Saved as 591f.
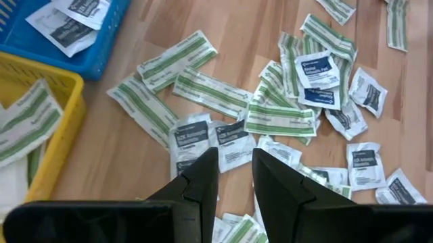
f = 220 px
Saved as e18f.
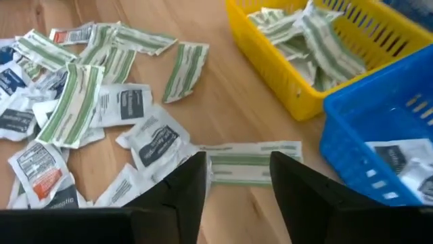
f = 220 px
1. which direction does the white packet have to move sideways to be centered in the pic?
right
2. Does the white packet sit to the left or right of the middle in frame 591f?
right
